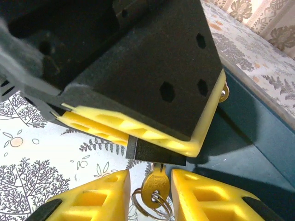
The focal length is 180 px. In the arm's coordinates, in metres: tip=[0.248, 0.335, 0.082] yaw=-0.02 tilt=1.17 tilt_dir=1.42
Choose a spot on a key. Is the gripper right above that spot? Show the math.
Key: at (154, 183)
Where the gripper would land: (151, 178)
Error right in the image ≈ 0.000 m
Error up in the image ≈ -0.004 m
Image right, in the arm's axes = (cos(yaw), sin(yaw)) = (cos(-0.02), sin(-0.02)) = (1.000, -0.020)
Image up, in the arm's axes = (-sin(yaw), cos(yaw)) = (0.020, 1.000)
Move = error right * image right + error up * image up = 0.000 * (1.000, -0.020) + (-0.004) * (0.020, 1.000) = (0.000, -0.004) m
New position = tip + move = (0.248, 0.335) + (0.000, -0.004) = (0.248, 0.331) m
Length of the move = sqrt(0.000^2 + (-0.004)^2) = 0.004 m
Lined up (within 0.02 m)? 0.004 < 0.02, so yes
